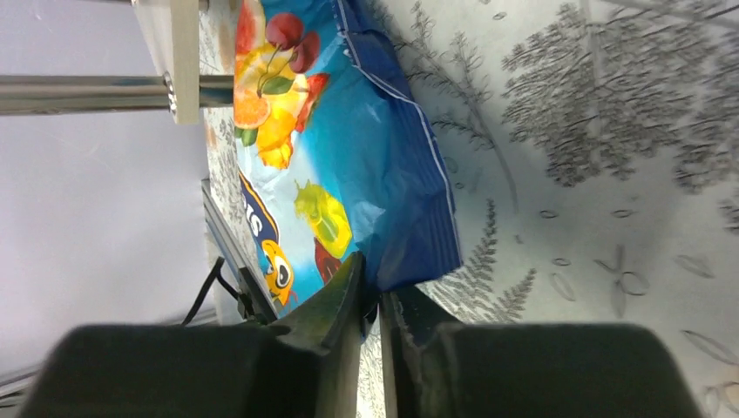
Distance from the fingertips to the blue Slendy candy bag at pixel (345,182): 3.2 cm.
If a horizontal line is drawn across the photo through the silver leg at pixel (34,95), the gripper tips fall below it.
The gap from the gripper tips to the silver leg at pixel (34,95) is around 21.8 cm.
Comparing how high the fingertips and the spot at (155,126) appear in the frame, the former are lower.
